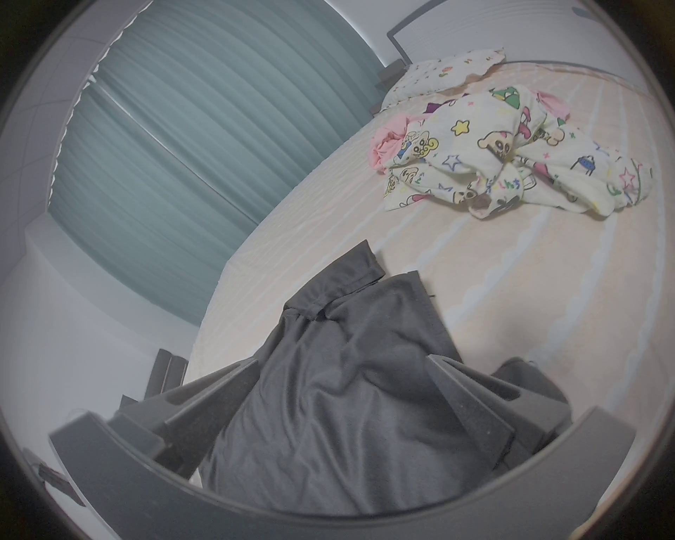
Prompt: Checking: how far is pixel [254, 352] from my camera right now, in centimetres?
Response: 32.7

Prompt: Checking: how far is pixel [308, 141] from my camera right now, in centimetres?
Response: 123.1

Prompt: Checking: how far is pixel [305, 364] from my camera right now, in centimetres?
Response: 21.9

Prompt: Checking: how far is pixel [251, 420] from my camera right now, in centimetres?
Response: 21.4

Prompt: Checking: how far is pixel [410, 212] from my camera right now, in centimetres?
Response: 26.4

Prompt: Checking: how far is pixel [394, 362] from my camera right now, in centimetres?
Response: 14.5

